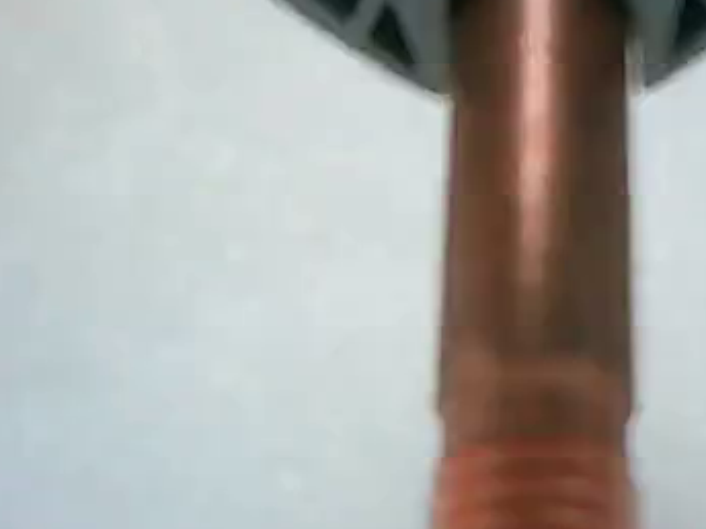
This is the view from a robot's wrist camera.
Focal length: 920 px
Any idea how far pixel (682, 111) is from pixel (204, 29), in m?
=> 0.084 m
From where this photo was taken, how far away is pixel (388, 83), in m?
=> 0.162 m
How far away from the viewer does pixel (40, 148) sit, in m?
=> 0.163 m
